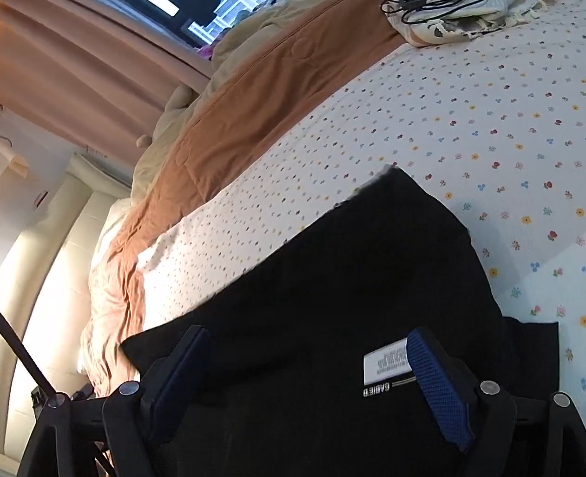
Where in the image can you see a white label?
(385,364)

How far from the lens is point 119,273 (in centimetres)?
92.8

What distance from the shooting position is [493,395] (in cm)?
6.1

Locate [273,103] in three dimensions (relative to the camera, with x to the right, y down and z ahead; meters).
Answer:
(-0.047, -0.318, 0.638)

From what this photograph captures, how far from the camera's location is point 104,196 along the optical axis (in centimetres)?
156.1

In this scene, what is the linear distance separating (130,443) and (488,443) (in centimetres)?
8.3

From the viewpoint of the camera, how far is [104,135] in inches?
52.47

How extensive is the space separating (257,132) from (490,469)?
710 millimetres

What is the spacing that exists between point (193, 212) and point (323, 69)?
494 millimetres

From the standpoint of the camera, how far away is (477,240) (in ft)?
0.724

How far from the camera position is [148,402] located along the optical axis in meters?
0.062

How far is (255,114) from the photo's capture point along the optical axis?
657 mm

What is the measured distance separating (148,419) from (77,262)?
158.0 cm

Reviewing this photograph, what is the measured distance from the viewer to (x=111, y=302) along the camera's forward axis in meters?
0.910

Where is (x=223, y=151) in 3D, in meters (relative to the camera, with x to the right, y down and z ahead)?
(-0.174, -0.217, 0.698)
